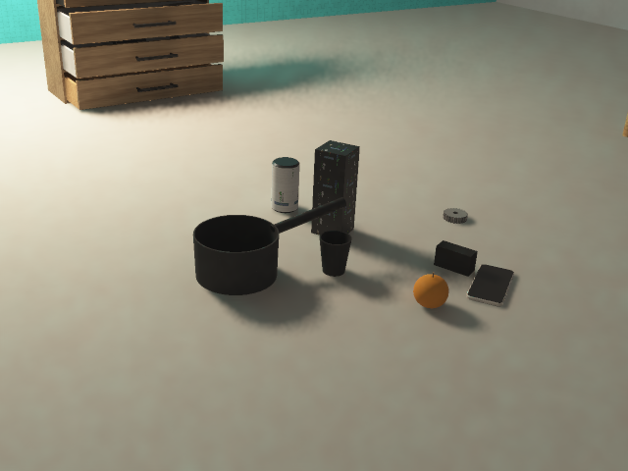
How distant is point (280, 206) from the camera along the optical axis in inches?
69.97

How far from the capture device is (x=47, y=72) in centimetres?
257.7

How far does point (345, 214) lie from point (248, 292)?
33.2 cm

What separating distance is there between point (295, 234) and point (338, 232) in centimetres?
17.9

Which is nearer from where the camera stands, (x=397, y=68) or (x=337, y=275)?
(x=337, y=275)

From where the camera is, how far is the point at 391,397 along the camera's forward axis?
3.877 ft

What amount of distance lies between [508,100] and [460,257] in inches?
55.09

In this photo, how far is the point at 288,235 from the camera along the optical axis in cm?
167.9

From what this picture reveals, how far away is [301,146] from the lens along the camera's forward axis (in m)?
2.213

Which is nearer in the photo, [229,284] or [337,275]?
[229,284]

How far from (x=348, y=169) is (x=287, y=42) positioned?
2.036 metres

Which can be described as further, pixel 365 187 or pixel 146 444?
pixel 365 187

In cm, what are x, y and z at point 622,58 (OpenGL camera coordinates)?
(145.1, 83.3, -348.5)

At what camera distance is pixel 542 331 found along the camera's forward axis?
1.373m

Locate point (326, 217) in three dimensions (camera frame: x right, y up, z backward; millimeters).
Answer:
(27, 41, -1661)

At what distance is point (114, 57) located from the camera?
2397 millimetres

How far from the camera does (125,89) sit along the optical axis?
2471 millimetres
